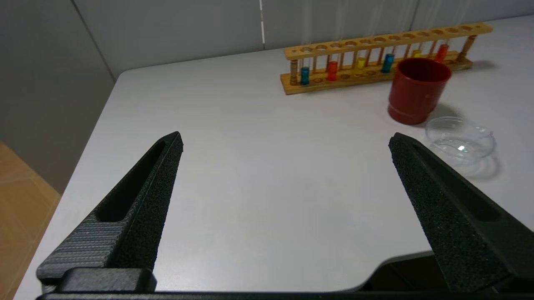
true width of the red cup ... 0.076 metres.
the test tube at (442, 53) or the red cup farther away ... The test tube.
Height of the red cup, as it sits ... 0.081 metres.
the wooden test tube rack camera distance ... 0.581 metres.
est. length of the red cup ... 0.115 metres.
